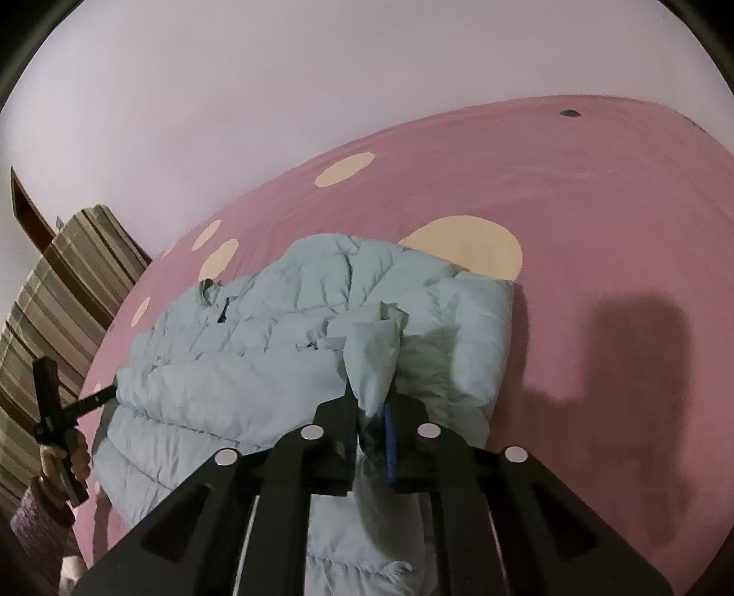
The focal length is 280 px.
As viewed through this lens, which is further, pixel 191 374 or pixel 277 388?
pixel 191 374

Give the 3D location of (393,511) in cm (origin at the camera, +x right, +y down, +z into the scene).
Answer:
(0.9, 8.6, 9.6)

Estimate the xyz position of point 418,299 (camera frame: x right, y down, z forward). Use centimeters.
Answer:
(2.6, -0.6, 16.1)

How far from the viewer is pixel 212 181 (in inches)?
25.22

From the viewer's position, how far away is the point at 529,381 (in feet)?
0.413

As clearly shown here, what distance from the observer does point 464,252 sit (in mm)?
202

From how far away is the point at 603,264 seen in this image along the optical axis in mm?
140

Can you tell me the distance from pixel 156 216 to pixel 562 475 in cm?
116.9

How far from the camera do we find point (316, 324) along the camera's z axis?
19.6 cm

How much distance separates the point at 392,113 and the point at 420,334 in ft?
1.756

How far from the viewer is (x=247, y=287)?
0.290m

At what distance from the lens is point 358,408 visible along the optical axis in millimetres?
96

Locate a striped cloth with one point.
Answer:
(69,284)

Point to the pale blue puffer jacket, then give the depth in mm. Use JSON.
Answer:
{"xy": [285, 349], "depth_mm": 192}

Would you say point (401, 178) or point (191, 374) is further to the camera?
point (401, 178)

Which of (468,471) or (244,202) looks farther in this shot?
(244,202)

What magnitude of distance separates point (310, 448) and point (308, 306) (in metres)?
0.160

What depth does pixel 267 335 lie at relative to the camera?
0.215 m

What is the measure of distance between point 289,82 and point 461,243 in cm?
54.2

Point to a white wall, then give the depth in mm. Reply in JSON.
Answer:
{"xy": [321, 92], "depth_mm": 450}
